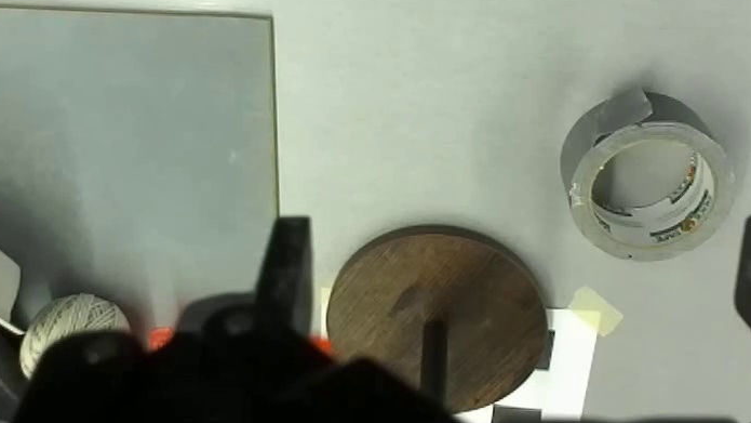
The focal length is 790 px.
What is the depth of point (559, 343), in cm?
62.2
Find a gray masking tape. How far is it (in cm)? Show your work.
Location: (660, 229)
Edge pixels: (590, 111), (695, 246)
Apparent size = √((695 − 590)² + (246 − 111)²) = 171 px
Actual size ≈ 11.0 cm
Distance = focal length × actual size ÷ apparent size = 790 × 11.0 ÷ 171 = 50.8 cm
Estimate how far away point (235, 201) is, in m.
0.595
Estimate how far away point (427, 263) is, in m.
0.588
